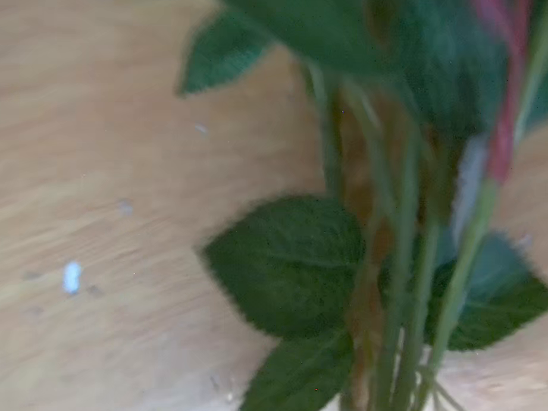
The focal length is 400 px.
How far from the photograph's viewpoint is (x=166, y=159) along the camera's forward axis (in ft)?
0.40

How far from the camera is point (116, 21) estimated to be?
0.12m

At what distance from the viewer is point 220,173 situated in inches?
4.77

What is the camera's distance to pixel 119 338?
12.4cm

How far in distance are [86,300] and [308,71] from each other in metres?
0.09

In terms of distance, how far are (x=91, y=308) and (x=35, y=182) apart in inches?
1.46

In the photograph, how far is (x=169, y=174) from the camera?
0.12 metres

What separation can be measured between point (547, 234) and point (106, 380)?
140mm

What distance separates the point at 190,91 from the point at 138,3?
27 millimetres

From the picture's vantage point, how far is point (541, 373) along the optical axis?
0.11 meters

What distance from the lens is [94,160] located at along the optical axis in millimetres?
125

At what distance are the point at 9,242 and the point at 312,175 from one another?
8.9 cm

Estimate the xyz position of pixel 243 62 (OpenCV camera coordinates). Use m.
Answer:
(-0.007, -0.036, 0.115)

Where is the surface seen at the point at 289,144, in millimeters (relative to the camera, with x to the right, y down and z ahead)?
(5, -16, 119)

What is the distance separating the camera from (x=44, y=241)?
126 mm

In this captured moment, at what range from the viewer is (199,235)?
12.2 cm

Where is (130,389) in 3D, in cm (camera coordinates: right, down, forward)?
(-4.2, 5.2, 12.4)
